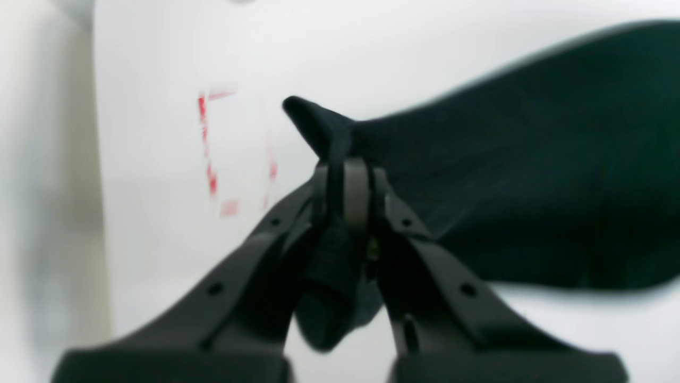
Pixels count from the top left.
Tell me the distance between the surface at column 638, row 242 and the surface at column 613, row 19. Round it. 22cm or so.
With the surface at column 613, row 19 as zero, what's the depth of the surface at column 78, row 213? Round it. About 17cm further away.
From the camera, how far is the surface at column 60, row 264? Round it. Looks like 43cm.
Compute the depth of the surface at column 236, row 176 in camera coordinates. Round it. Estimated at 33cm.
